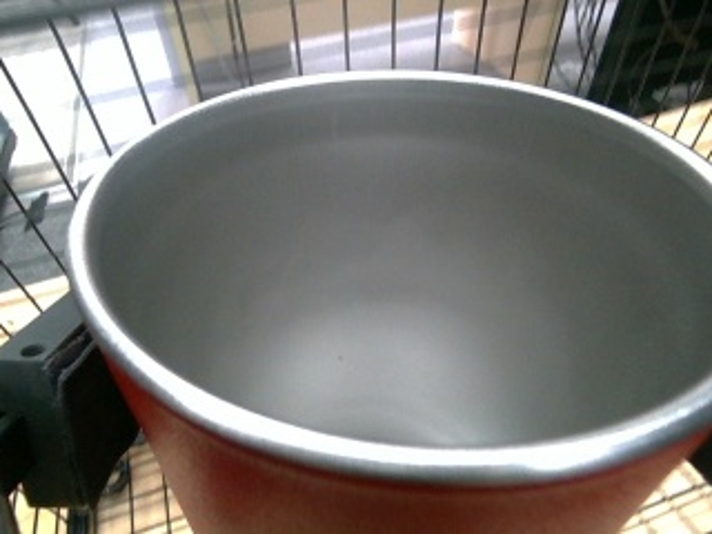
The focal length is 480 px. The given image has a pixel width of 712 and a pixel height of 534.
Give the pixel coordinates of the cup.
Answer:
[417, 334]

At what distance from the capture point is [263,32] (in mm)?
1290

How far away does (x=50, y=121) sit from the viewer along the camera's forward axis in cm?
161.8

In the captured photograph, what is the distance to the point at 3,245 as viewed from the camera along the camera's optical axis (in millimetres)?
1237

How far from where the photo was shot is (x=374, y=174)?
131mm

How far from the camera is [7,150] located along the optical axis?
139.8cm

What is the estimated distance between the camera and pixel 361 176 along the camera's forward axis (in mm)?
131

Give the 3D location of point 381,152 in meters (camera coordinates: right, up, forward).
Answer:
(0.007, 0.030, 0.127)

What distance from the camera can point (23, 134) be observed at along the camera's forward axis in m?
1.575

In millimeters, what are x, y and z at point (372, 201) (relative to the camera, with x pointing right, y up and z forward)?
(5, 18, 136)

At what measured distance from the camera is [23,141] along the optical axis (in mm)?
1549
